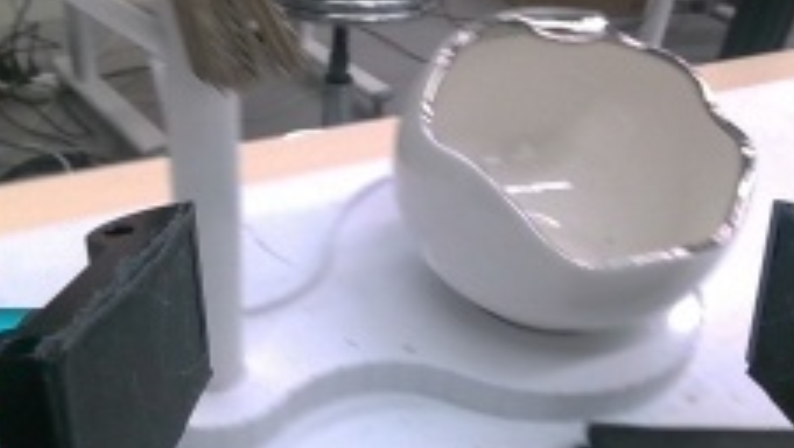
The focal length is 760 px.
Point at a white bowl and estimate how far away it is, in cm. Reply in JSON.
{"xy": [575, 162], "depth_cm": 34.5}
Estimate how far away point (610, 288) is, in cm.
26.1
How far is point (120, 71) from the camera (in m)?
1.988
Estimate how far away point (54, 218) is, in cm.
35.5
